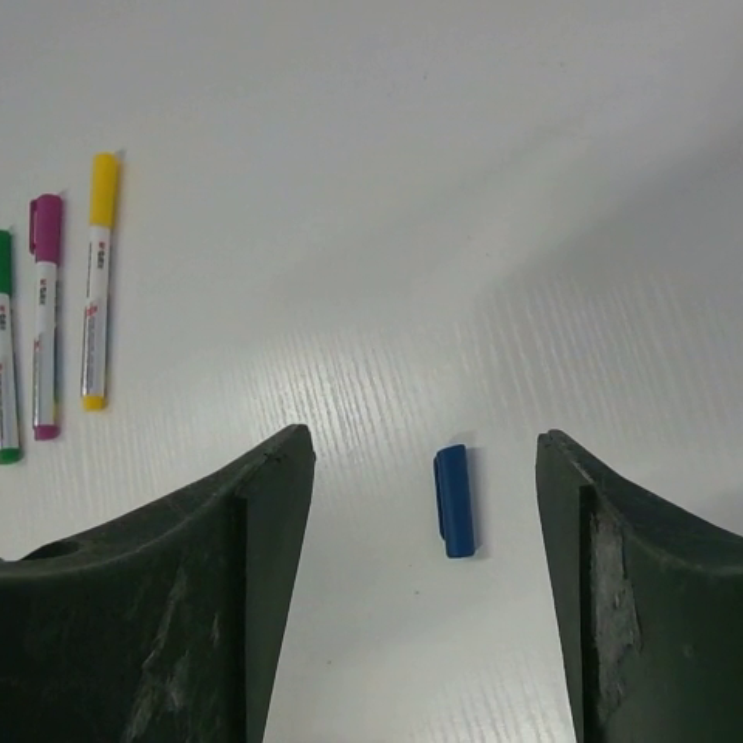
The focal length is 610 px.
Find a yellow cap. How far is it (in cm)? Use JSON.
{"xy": [104, 163], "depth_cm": 33.2}
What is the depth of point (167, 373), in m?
0.30
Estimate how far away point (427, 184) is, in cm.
26.4
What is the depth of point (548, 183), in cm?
24.4
